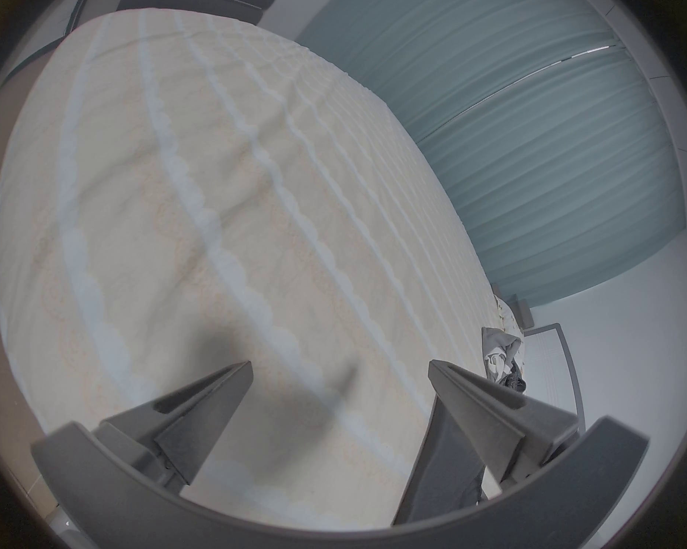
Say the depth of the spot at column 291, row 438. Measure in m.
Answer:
0.091 meters.
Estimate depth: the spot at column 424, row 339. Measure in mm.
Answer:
236 millimeters.
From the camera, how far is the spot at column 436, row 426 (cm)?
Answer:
18.3 centimeters.
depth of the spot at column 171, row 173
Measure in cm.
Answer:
8.5 centimeters.
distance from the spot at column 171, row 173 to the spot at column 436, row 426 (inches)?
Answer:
13.6 inches.
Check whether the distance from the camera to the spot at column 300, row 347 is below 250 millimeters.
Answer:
Yep.
